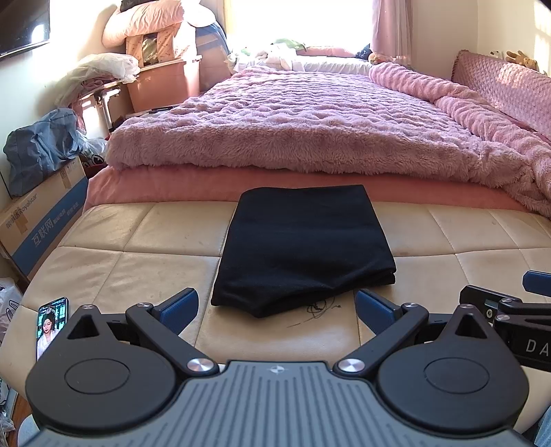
Query: Please determine how far apart the spot at pixel (440,208) and the folded black pants at (303,246) are. [inches]
Result: 12.8
Query: Please determine how far apart the cream leather bench at (138,268) and the spot at pixel (160,46) are. [inches]
Result: 68.0
Query: Please determine how far apart the spot at pixel (121,286) and the pink blanket at (293,131) are. [inches]
Result: 16.8
Query: Please determine how far apart the spot at pixel (342,118) and the spot at pixel (265,262) are. [inches]
Result: 15.7
Query: Please determine how far apart the spot at pixel (101,82) and the spot at pixel (294,303) are. [inches]
Result: 60.2
